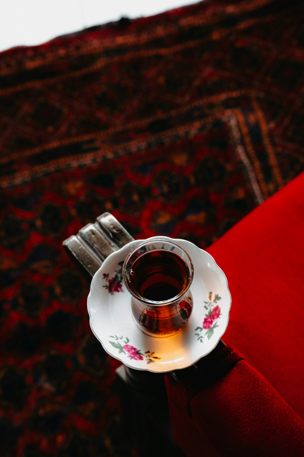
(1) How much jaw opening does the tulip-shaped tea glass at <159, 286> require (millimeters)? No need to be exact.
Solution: 50mm
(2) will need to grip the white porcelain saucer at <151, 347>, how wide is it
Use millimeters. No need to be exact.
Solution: 113mm
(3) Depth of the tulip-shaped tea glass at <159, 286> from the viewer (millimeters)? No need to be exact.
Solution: 417mm
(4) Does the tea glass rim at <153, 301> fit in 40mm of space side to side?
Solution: no
